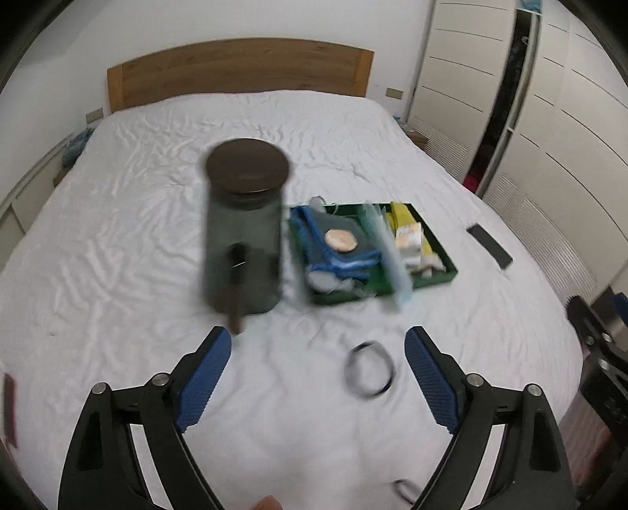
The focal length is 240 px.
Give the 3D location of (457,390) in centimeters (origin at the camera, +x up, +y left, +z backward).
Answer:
(-4.3, -4.9, -6.5)

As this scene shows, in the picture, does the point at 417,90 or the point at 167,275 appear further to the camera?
the point at 417,90

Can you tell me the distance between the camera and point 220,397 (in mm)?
253

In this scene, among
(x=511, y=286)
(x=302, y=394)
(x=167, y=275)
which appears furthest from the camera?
(x=511, y=286)

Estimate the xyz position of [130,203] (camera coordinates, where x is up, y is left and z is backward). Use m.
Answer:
(0.162, 0.472, -0.473)

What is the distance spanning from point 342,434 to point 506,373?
1.062 ft

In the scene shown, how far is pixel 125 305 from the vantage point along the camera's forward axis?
306 mm

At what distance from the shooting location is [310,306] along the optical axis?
36.0 centimetres

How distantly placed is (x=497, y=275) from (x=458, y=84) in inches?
57.92

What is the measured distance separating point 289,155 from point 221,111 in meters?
0.552

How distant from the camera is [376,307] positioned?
0.371 m

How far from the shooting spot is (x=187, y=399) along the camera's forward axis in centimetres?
6.6

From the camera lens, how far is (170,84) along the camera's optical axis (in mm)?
976

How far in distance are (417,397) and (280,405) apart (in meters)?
0.187

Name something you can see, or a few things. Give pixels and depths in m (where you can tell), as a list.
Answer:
- yellow cloth [400,212]: 0.480 m
- dark jar [243,235]: 0.225 m
- tissue pack [408,239]: 0.409 m
- grey cloth [357,227]: 0.435 m
- black hair tie [368,369]
- green tray [443,276]: 0.403 m

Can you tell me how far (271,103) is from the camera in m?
0.948

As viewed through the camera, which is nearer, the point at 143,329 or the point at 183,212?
the point at 143,329

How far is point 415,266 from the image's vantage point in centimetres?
39.6
